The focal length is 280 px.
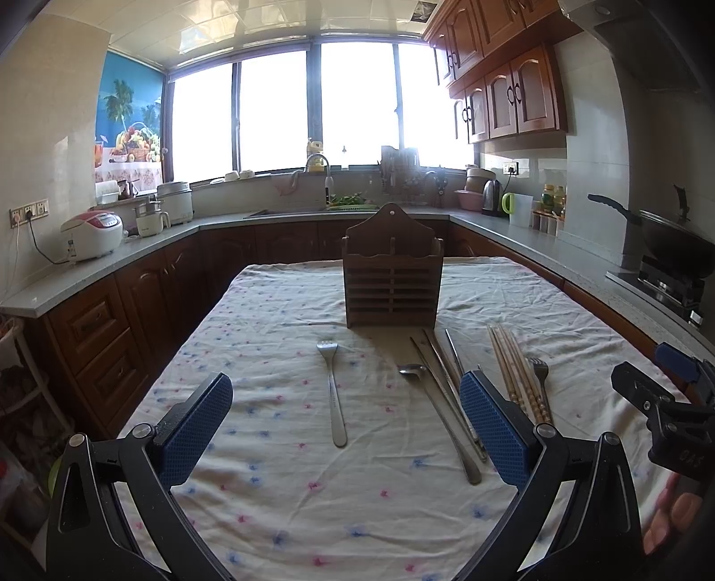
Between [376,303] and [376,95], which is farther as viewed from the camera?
[376,95]

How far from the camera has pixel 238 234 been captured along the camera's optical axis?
1426 mm

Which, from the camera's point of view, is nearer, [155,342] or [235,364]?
[235,364]

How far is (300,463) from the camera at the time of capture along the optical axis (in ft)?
0.67

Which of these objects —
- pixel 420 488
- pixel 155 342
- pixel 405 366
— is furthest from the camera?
pixel 155 342

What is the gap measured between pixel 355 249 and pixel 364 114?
1.91m

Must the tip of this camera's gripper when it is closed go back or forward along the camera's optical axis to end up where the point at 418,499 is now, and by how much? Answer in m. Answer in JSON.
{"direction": "forward", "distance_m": 0.036}

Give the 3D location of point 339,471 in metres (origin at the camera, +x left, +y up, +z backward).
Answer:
(0.004, -0.150, -0.198)

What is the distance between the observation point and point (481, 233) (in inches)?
40.10

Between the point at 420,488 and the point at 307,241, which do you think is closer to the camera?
the point at 420,488

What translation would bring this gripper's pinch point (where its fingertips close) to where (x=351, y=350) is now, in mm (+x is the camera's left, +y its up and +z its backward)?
(-10, -42, -240)

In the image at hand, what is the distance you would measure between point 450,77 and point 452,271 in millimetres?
1563

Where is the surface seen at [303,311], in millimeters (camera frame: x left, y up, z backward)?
(71, -31, -480)

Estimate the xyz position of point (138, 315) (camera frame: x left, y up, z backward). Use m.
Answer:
(0.848, -0.091, -0.909)

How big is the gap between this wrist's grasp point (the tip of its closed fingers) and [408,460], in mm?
146

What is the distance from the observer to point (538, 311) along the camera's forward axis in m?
0.44

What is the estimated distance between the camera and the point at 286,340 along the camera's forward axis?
0.40 metres

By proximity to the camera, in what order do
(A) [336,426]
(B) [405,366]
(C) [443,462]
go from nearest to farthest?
(C) [443,462], (A) [336,426], (B) [405,366]

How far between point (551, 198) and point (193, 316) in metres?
2.02

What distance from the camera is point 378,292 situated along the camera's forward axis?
0.40 metres

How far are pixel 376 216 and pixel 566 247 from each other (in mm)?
797

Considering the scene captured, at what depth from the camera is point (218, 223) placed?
140.2 centimetres

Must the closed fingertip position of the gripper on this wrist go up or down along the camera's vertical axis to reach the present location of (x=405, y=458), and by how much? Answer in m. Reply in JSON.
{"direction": "down", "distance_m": 0.111}

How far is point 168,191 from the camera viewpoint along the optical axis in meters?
1.48

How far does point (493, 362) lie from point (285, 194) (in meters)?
1.83

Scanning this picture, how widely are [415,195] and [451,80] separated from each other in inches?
34.23

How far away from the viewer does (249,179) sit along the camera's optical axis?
183.3 cm
